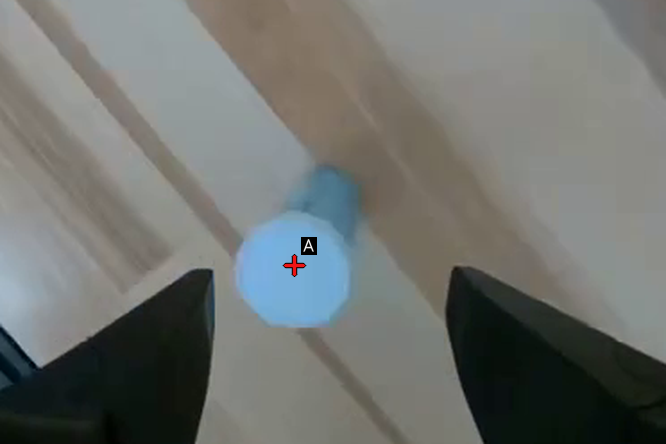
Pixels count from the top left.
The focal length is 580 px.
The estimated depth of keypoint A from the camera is 13 cm.
